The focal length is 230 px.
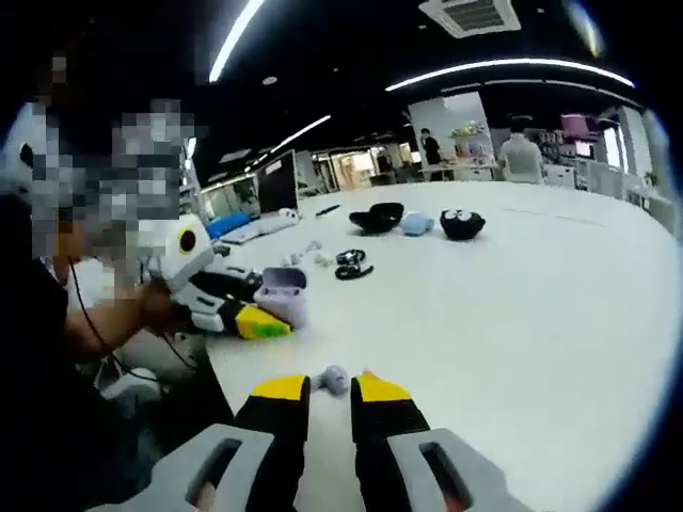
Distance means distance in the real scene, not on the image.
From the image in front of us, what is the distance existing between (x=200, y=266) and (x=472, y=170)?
9.950 feet

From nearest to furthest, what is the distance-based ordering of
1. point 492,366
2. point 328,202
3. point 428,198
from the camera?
1. point 492,366
2. point 428,198
3. point 328,202

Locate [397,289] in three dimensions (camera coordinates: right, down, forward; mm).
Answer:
(65, 20, 222)

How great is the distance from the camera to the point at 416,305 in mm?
190

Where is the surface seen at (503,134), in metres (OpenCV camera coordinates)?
(3.978, -3.169, 3.412)

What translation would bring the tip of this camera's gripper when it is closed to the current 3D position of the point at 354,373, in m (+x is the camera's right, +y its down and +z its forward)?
(0.003, 0.014, 0.012)

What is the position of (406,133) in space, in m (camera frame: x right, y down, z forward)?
(1.891, -3.542, 4.860)

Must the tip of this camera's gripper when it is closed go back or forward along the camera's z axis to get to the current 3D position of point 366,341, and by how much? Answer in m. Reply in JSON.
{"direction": "forward", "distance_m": 0.038}

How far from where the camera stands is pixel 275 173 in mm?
834

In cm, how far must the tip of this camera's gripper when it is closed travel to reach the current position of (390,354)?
3.5

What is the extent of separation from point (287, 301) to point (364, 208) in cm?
56.3

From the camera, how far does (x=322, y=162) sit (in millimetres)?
5324

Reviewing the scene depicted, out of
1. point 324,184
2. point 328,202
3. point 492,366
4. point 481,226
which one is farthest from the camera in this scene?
point 324,184

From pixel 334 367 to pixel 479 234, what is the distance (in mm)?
303

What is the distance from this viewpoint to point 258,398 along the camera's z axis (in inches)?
3.11

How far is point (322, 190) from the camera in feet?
18.441

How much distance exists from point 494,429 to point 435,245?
263 mm

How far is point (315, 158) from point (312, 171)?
355mm

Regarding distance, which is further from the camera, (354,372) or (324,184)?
(324,184)

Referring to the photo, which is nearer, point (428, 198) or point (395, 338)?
point (395, 338)

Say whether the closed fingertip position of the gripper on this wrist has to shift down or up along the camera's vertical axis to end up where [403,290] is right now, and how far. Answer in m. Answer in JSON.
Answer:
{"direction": "up", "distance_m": 0.035}

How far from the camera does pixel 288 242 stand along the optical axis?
51.7 cm

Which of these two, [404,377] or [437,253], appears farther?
[437,253]

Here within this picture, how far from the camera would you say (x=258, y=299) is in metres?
0.193

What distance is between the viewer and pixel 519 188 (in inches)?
22.25

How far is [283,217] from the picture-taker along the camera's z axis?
0.692 m

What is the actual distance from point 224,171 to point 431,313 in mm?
6672
